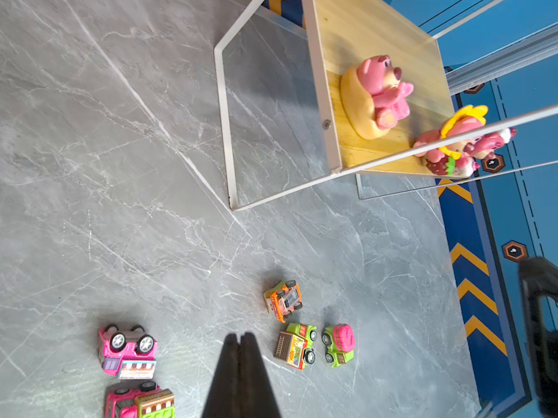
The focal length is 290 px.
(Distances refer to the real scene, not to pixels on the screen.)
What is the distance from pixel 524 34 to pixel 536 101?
141 millimetres

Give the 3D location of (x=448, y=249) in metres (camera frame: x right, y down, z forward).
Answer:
(0.404, 0.088, 0.775)

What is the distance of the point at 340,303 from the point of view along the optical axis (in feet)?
1.524

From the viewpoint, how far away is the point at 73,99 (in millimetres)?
240

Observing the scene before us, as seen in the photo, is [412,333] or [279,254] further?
[412,333]

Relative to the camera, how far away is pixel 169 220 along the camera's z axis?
0.293 meters

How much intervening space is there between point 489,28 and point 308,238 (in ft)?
1.967

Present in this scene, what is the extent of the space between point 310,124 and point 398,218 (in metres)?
0.282

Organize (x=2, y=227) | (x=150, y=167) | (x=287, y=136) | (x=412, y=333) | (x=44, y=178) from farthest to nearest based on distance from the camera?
(x=412, y=333) > (x=287, y=136) > (x=150, y=167) > (x=44, y=178) > (x=2, y=227)

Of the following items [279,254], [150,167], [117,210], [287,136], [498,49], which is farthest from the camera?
[498,49]

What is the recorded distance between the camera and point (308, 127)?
0.474 meters

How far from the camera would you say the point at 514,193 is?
0.747 metres

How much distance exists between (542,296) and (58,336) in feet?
1.168

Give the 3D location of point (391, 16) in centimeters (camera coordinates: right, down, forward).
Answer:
(13.1, -21.5, 34.9)

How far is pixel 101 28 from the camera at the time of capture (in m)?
0.265

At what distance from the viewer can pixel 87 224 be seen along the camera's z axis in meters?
0.239

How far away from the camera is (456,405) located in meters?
0.664

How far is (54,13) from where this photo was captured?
0.775 feet

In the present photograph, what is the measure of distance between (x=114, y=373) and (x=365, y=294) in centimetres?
39.3

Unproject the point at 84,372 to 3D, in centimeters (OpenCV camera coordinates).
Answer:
(-16.0, 12.5, 22.8)

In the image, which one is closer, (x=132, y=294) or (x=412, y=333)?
(x=132, y=294)

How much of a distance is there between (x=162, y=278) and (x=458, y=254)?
2.599ft

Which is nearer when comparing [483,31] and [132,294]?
[132,294]
